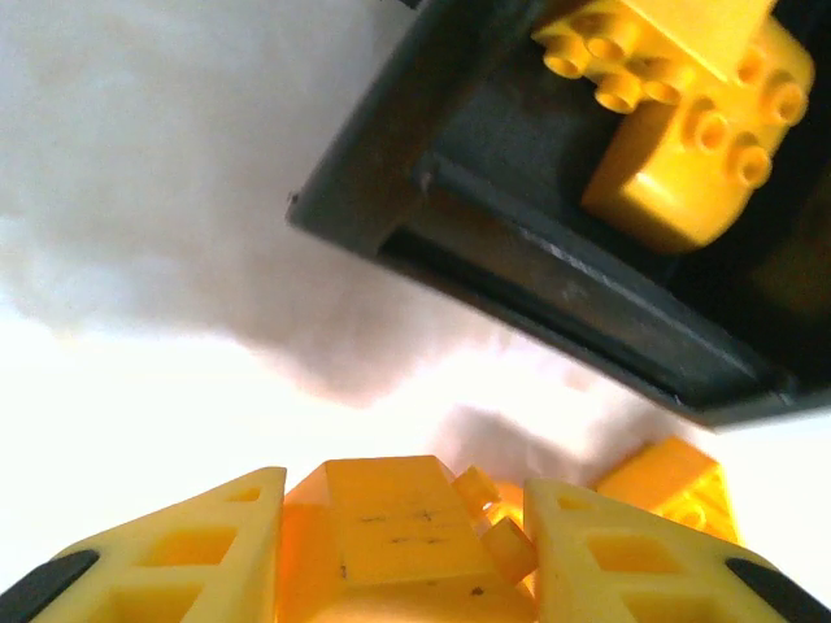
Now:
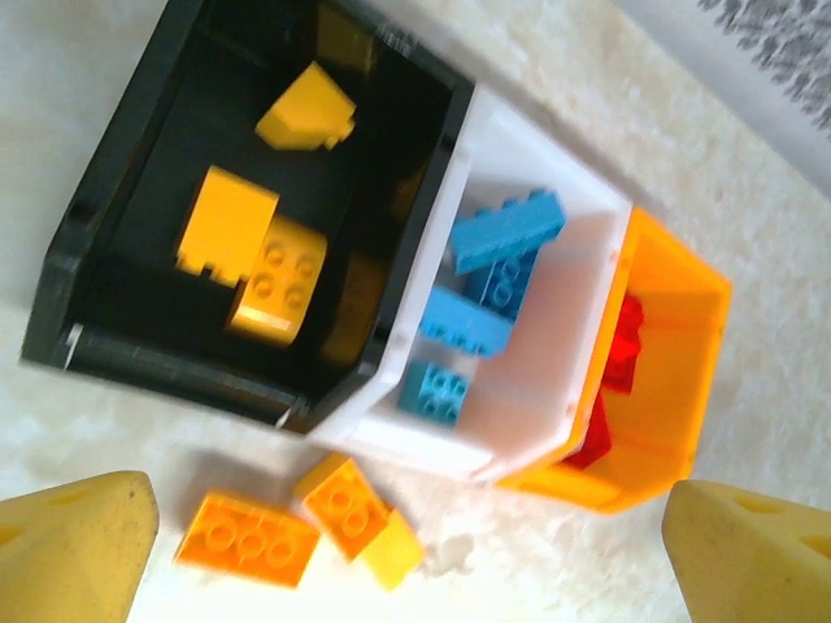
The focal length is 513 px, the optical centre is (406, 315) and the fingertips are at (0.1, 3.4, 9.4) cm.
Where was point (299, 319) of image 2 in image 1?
[736, 206]
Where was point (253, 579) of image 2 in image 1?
out of view
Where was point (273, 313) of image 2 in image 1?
[700, 186]
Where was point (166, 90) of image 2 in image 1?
out of view
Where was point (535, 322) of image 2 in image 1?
out of view
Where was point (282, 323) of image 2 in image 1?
[699, 210]
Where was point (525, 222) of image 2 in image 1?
out of view
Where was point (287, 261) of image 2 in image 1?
[756, 77]
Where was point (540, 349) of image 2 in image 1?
out of view
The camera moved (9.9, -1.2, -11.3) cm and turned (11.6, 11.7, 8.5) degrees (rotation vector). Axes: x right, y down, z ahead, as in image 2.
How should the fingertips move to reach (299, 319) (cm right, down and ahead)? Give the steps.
Match in image 1: (736, 206)
Lens distortion: small
Without the rotation = (736, 206) rotated by (-11.6, -11.7, -8.5) degrees = (587, 282)
Parallax in x = 587 - 299 = 288 px
Pixels from centre = 587 - 406 = 181 px
Depth = (focal length * move right - pixels from centre * move ahead) / parallax = (513 * 9.9 - 181 * (-11.3)) / 288 = (5078.7 - (-2045.3)) / 288 = 7124 / 288 = 24.7 cm
Right of the camera = (x - centre x) * depth / focal length = (299 - 406) * 24.7 / 513 = -5.2 cm
Down from the camera = (y - centre y) * depth / focal length = (319 - 315) * 24.7 / 513 = 0.2 cm
Offset = (right, down, depth) - fingertips = (-5.2, 0.2, 24.7) - (0.1, 3.4, 9.4) = (-5.3, -3.2, 15.3) cm
Would closing now pinch that exact spot? no
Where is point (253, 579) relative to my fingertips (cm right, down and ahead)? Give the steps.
Match in image 1: out of view, so can't triangulate
Estimated depth ~ 24.5 cm
Right of the camera = (x - centre x) * depth / focal length = (253 - 406) * 24.5 / 513 = -7.3 cm
Down from the camera = (y - centre y) * depth / focal length = (579 - 315) * 24.5 / 513 = 12.6 cm
Offset = (right, down, depth) - fingertips = (-7.3, 12.6, 24.5) - (0.1, 3.4, 9.4) = (-7.4, 9.2, 15.1) cm
Would closing now pinch that exact spot? no
